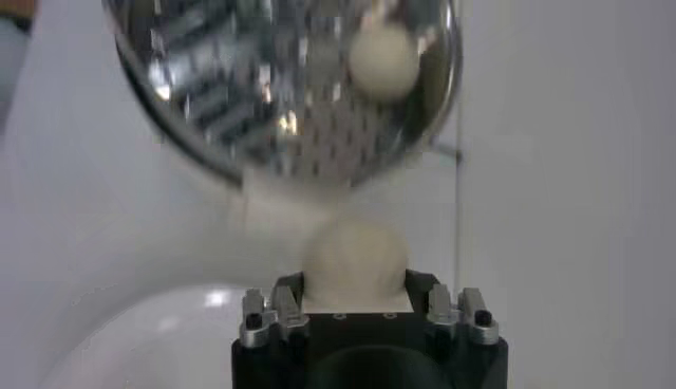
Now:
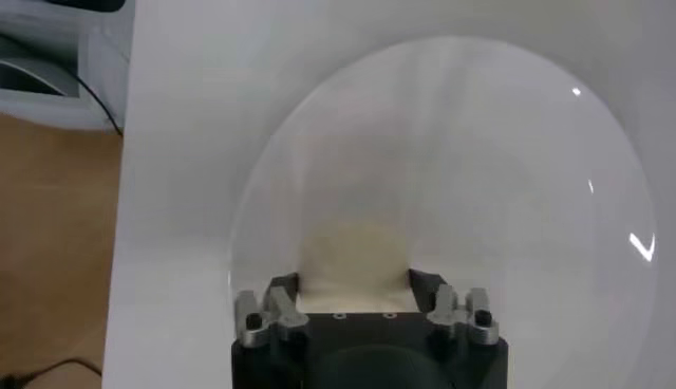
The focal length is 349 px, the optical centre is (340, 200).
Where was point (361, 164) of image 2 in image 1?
[131, 366]
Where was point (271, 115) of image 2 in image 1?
[66, 340]
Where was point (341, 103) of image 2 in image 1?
[114, 331]
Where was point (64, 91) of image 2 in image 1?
out of view
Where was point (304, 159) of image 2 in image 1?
[86, 370]
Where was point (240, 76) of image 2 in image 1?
[43, 317]
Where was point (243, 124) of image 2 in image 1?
[42, 349]
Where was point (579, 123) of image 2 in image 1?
hidden
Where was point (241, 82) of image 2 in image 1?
[43, 321]
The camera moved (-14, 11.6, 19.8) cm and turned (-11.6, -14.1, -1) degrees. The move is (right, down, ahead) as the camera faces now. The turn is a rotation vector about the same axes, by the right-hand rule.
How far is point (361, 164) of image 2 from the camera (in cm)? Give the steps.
Match in image 1: (131, 366)
Lens distortion: small
Corrected for the turn = (131, 366) rotated by (11.6, 14.1, 1) degrees = (242, 272)
Disparity in x = 242 - 361 = -119 px
Pixels from centre = 242 - 340 = -98 px
Depth = (focal length * move right - pixels from centre * move ahead) / disparity = (349 * (-14) - (-98) * 19.8) / (-119) = (-4886 - (-1940.4)) / (-119) = -2945.6 / (-119) = 24.8 cm
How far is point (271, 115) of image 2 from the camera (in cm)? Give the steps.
Match in image 1: (66, 340)
Lens distortion: small
Corrected for the turn = (66, 340) rotated by (11.6, 14.1, 1) degrees = (193, 247)
Disparity in y = 247 - 115 = 132 px
Pixels from centre = 247 - 200 = 47 px
Depth = (focal length * move down - pixels from centre * move ahead) / disparity = (349 * 11.6 - 47 * 19.8) / 132 = (4048.4 - 930.6) / 132 = 3117.8 / 132 = 23.6 cm
